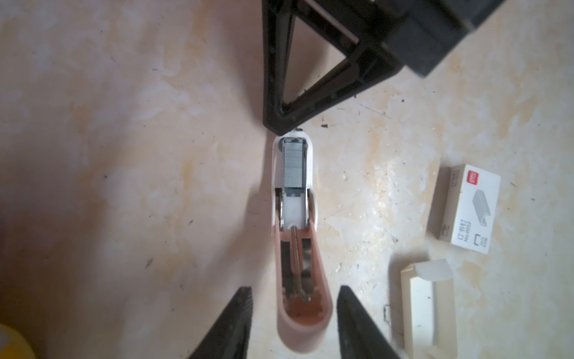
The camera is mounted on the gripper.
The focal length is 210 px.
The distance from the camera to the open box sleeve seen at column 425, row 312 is 15.4cm.
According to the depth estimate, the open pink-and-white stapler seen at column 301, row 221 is 12.9cm from the camera.
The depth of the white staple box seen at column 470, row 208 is 14.5cm.
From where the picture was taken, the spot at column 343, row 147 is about 15.4cm away.
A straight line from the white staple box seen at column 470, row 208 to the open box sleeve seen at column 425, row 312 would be 7.8cm long.
